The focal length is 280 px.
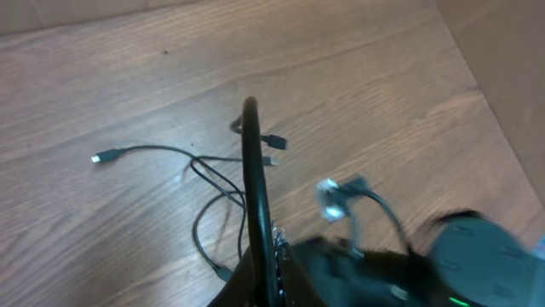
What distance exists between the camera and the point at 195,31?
18.63 inches

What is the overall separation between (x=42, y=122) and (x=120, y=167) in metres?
0.11

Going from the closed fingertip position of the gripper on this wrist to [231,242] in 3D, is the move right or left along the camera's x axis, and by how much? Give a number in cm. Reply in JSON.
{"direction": "left", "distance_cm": 6.3}

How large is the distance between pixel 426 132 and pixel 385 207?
0.731 ft

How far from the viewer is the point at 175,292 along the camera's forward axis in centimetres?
38.0

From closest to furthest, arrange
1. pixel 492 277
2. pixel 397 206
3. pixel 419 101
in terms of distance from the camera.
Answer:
1. pixel 492 277
2. pixel 397 206
3. pixel 419 101

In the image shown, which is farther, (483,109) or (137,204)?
(483,109)

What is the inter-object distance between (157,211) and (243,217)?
129 mm

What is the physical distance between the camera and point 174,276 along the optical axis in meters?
0.38

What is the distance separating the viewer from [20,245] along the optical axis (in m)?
0.33

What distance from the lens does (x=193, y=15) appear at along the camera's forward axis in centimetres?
47.8

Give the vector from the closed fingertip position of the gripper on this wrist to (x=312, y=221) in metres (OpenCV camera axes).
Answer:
(0.068, 0.083, 0.386)

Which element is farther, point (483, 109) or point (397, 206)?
point (483, 109)

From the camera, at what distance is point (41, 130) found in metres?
0.36

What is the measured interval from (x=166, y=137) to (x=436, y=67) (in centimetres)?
67.3

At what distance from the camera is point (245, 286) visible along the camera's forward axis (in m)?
0.06

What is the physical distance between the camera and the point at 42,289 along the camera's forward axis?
328 mm

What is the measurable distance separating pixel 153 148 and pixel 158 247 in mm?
141

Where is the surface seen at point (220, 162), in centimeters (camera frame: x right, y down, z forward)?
(-8.4, 1.3, 44.2)

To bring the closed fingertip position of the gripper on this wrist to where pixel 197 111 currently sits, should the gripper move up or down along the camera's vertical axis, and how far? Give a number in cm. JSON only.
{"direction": "up", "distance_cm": 10.2}

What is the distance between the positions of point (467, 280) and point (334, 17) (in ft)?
1.89

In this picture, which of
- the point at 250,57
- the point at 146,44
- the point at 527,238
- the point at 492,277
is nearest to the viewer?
the point at 492,277

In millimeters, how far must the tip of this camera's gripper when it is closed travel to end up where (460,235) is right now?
161

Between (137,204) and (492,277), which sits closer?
(492,277)

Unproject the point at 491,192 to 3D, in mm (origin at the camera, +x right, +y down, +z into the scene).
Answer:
(541, 94, 677)

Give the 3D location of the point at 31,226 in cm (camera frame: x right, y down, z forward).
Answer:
(-29.8, 8.9, 33.7)

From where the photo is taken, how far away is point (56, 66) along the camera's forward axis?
1.259ft
